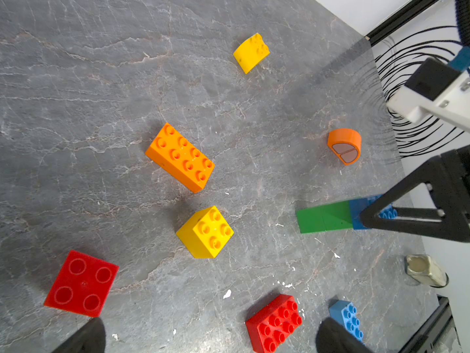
How far away along the pointing direction is the flat red square from the gripper fingertips? -> 38 millimetres
Does the flat red square lie on the left-hand or right-hand side of the gripper? -> left
